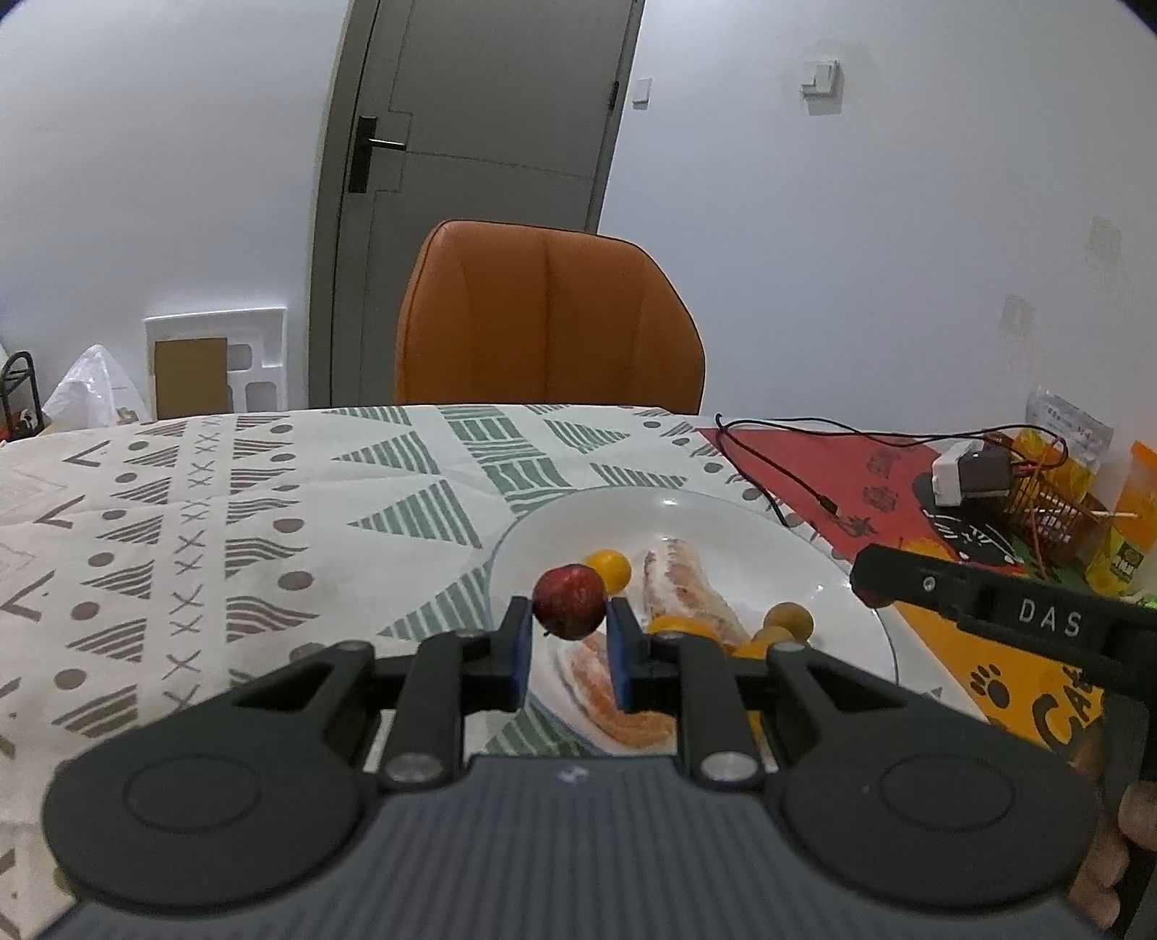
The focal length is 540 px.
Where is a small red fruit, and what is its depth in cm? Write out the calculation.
Location: (568, 601)
Opposite edges: (568, 565), (568, 640)
Size in pixels = 640 − 565 = 75 px
True size ≈ 2.2 cm
Depth = focal length × true size / size in pixels = 540 × 2.2 / 75 = 15.8 cm
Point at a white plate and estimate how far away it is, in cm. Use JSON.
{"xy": [761, 566], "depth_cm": 30.5}
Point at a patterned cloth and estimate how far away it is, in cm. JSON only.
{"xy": [174, 560], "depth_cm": 23.3}
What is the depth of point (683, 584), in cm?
27.2
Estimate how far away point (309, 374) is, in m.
1.49
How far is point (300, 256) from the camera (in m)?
1.30
